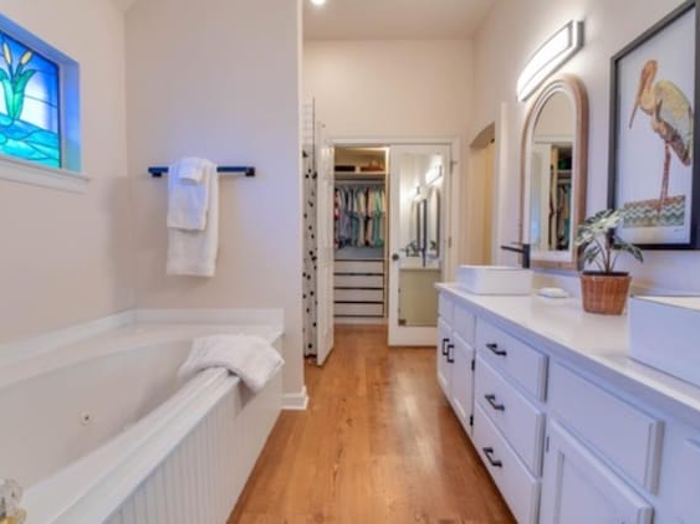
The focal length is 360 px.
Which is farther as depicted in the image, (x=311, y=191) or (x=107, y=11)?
(x=311, y=191)

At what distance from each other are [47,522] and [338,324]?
386 cm

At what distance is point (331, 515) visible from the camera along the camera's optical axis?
54.8 inches

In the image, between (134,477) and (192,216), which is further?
(192,216)

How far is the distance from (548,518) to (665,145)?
1.24 m

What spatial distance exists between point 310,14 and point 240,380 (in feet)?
9.71

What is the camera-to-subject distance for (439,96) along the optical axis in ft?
11.0

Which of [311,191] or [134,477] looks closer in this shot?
[134,477]

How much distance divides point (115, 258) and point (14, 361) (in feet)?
2.48

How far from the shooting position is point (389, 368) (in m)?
3.01

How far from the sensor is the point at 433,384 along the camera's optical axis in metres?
2.66

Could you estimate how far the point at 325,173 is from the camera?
3002mm

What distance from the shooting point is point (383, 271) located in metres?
4.42

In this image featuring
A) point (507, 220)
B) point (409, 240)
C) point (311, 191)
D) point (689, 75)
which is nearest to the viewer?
point (689, 75)

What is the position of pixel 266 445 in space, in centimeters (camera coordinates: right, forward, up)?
(-43, 189, -95)

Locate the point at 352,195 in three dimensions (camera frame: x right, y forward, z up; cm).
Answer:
(4, 462, 85)

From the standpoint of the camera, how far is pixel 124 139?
2249 mm

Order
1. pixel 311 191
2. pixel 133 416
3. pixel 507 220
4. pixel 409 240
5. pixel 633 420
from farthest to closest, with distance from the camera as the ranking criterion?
pixel 409 240
pixel 311 191
pixel 507 220
pixel 133 416
pixel 633 420

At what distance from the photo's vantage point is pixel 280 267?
2264 millimetres

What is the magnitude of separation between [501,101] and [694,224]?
1.88 meters

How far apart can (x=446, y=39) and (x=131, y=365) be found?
353 cm

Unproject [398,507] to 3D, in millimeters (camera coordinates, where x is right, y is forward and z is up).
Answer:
(195, 1426, -975)

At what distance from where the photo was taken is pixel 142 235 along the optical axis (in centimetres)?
229
